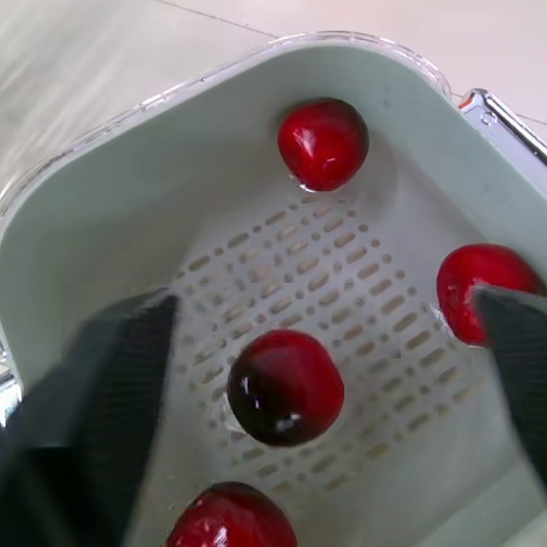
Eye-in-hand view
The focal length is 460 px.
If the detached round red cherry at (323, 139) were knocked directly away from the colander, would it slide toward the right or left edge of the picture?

Right.

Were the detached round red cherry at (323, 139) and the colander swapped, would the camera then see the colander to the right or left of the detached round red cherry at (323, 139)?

Right.

